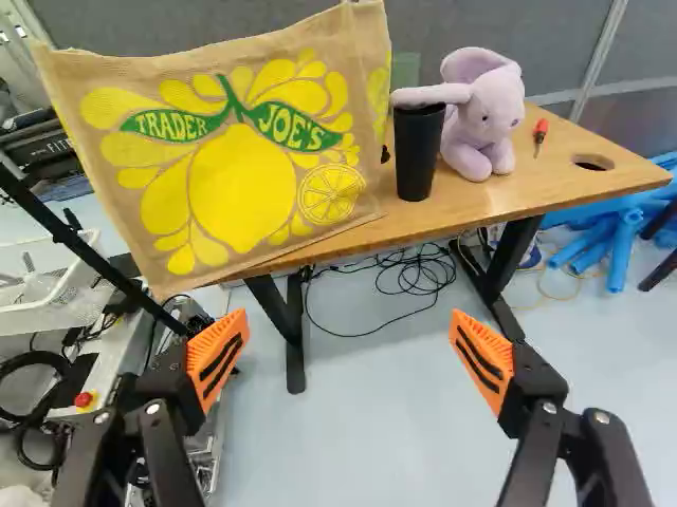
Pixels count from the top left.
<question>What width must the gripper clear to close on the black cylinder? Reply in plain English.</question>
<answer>It's about 0.072 m across.</answer>
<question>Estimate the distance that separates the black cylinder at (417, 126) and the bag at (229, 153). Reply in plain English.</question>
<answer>Straight line: 0.305 m.</answer>
